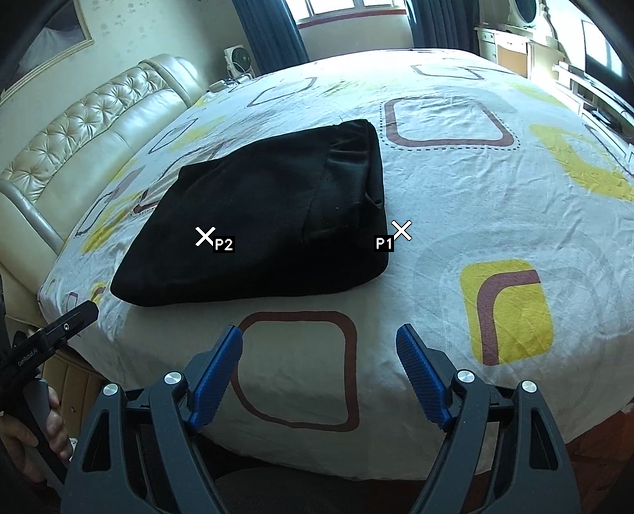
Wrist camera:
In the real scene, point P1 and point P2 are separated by 170 mm, point to point.
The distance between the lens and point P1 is 199 mm.
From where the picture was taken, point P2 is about 196 mm away.
